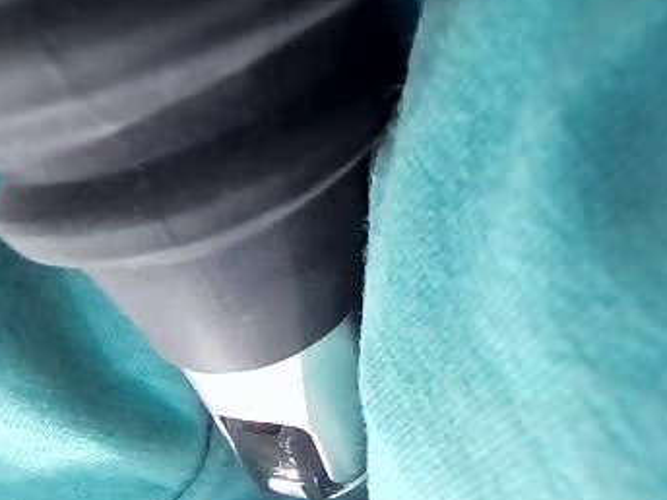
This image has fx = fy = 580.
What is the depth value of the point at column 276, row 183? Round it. Roughly 6 centimeters
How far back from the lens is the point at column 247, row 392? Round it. Roughly 8 centimeters
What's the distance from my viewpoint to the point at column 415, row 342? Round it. Roughly 6 centimeters
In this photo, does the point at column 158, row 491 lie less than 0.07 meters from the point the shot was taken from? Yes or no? No
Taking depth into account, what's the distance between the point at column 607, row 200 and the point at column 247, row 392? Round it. Roughly 5 centimeters
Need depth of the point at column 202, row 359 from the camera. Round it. Roughly 7 centimeters
